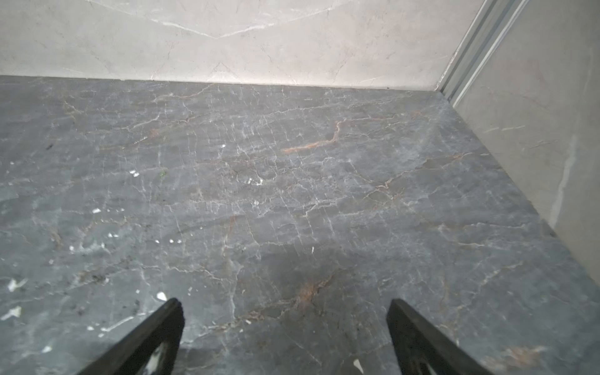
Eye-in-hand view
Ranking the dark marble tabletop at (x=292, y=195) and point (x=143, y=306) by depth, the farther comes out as the dark marble tabletop at (x=292, y=195).
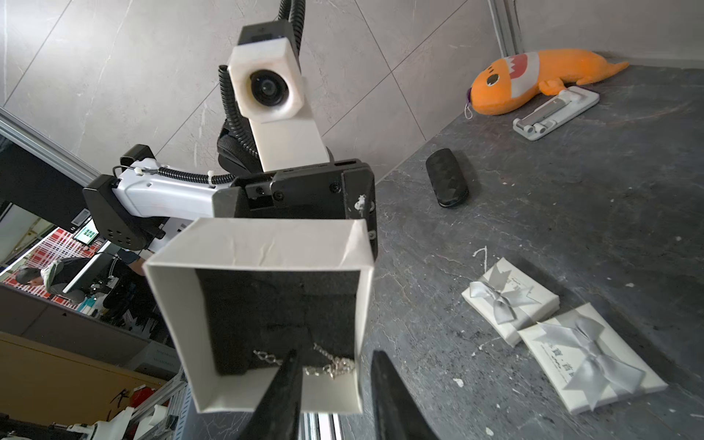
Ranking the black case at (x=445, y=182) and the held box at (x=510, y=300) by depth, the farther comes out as the black case.
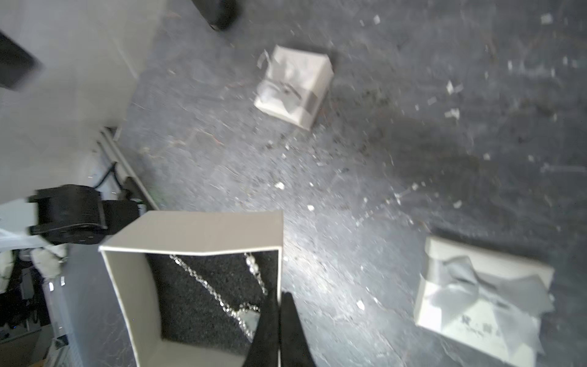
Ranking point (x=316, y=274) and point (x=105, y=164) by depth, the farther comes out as point (x=105, y=164).
